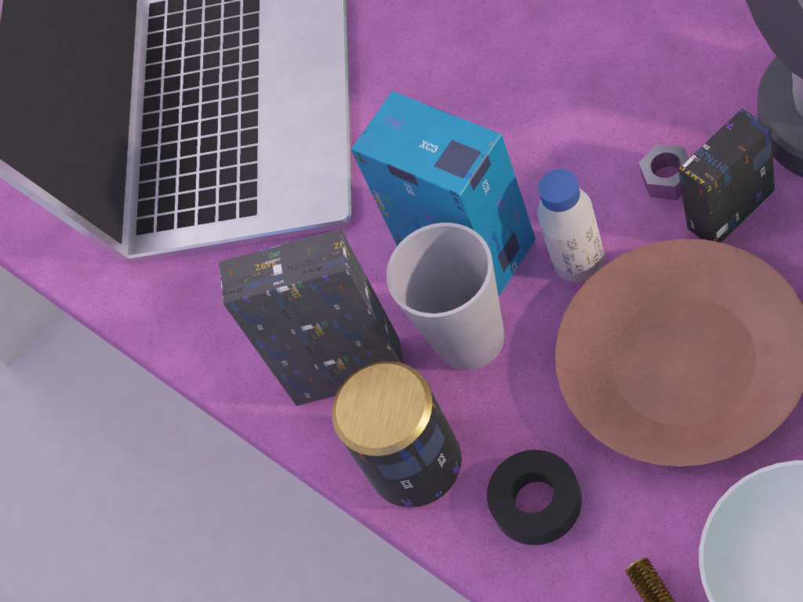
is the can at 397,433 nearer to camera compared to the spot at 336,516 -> Yes.
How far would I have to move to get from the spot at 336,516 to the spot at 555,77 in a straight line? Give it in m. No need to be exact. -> Roughly 1.0 m.
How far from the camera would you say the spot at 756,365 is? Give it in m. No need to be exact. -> Roughly 1.1 m.
